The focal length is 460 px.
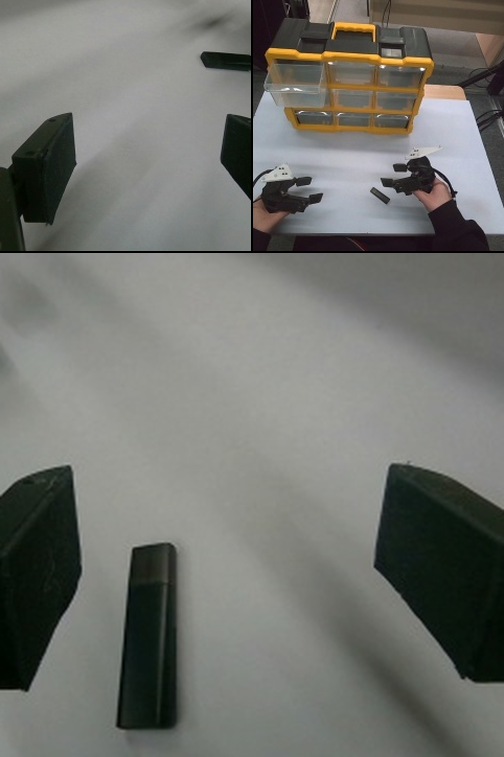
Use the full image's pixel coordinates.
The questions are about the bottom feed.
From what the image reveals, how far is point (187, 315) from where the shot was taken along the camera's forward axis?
0.733ft

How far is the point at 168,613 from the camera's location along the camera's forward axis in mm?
148

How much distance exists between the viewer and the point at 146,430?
0.195 m

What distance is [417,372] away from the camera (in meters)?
0.174

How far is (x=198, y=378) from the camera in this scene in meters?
0.202

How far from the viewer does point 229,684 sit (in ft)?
0.452

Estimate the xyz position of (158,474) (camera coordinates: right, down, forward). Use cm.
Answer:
(-3.8, -1.2, 18.2)

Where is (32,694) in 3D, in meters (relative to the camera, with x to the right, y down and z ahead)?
(-0.077, 0.067, 0.151)

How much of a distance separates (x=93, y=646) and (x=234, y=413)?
10.5 cm

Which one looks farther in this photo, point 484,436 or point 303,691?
point 484,436

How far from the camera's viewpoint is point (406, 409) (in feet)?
0.549

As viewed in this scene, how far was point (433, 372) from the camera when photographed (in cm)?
17.2

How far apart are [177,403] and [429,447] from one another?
4.03 inches

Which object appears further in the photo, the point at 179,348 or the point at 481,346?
the point at 179,348

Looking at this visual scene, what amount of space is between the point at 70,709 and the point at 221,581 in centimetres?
6.6

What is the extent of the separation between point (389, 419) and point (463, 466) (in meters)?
0.029

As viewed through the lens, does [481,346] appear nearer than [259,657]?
No
